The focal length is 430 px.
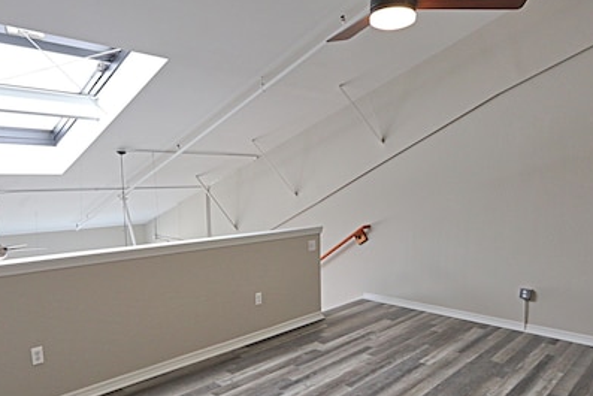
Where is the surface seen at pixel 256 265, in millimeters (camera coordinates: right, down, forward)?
(-386, 648, 3977)

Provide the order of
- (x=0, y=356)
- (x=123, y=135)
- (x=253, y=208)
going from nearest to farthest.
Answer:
1. (x=0, y=356)
2. (x=123, y=135)
3. (x=253, y=208)

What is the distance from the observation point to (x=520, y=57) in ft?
14.1

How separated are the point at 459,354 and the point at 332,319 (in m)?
1.43

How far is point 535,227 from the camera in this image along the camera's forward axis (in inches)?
165

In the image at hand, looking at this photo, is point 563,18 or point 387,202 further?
point 387,202

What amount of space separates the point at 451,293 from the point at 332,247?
1782 mm

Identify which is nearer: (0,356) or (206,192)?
(0,356)

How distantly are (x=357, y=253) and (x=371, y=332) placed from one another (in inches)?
62.5

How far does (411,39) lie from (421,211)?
1.83 m

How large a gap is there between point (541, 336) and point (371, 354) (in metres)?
1.74

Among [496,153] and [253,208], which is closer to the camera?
[496,153]

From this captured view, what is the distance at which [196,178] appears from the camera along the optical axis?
24.1 feet

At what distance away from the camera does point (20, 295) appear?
2559 millimetres

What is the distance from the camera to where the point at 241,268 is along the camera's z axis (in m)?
3.84

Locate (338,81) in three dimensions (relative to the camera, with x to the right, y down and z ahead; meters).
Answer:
(0.45, -1.27, 4.92)

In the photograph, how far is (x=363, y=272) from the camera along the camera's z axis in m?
5.55

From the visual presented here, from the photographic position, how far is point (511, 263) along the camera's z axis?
14.2 feet

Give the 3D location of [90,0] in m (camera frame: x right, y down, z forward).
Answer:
(-1.34, -1.26, 2.85)

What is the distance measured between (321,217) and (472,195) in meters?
2.13

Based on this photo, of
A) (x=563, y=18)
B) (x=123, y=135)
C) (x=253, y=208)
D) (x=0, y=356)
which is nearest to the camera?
(x=0, y=356)

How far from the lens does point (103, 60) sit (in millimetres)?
4241

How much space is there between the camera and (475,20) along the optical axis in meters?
4.36
